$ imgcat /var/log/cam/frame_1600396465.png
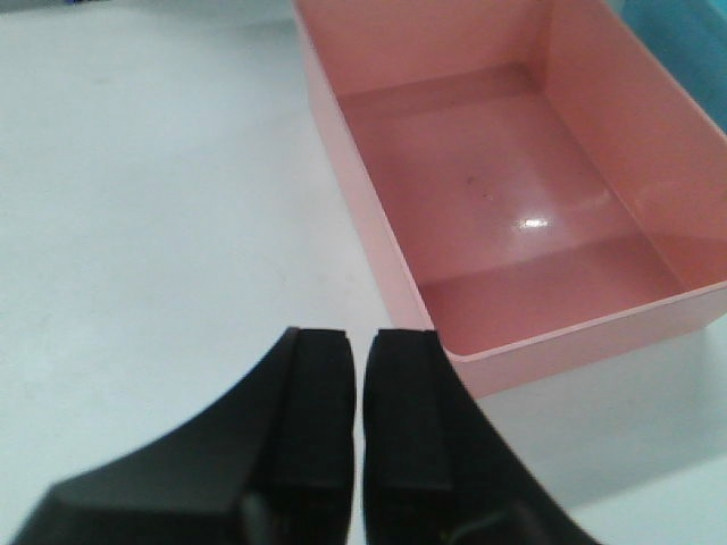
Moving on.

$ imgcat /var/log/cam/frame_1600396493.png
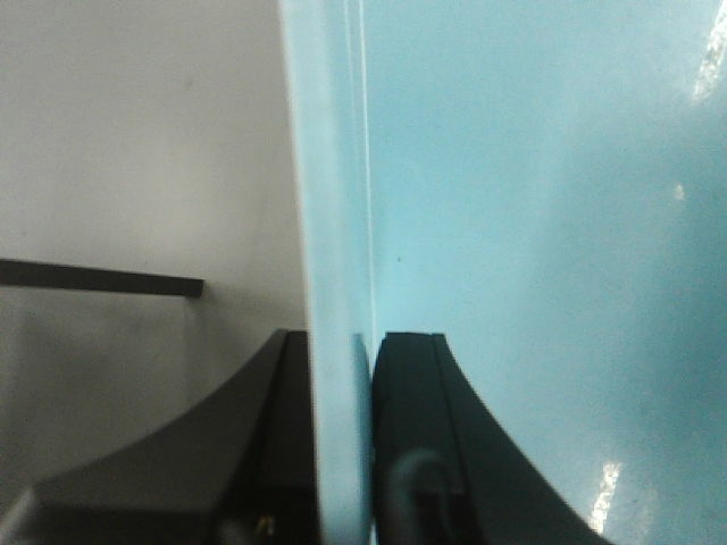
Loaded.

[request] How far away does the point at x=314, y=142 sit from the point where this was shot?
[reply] 8.3 cm
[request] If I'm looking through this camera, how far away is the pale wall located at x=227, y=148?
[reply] 104.3 cm
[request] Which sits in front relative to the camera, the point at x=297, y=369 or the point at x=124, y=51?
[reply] the point at x=297, y=369
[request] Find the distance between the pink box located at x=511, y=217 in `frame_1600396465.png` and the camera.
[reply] 42.3 cm
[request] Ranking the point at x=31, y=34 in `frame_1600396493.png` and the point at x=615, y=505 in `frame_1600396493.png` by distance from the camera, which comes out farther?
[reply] the point at x=31, y=34 in `frame_1600396493.png`
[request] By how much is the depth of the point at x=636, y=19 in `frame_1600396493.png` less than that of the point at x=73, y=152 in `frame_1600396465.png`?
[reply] 21.6 cm
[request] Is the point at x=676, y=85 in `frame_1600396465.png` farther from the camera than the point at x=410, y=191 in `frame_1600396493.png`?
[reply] yes
